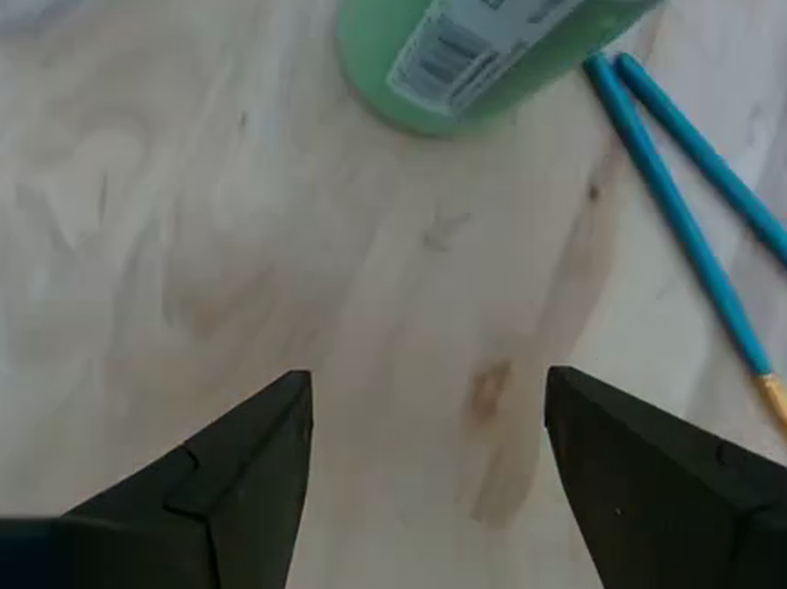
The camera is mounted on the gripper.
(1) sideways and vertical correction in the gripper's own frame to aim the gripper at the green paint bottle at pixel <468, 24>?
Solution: right by 0.2 inches; up by 2.5 inches
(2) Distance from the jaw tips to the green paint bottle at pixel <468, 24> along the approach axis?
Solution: ~0.3 inches
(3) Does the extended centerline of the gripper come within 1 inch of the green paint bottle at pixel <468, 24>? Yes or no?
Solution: no
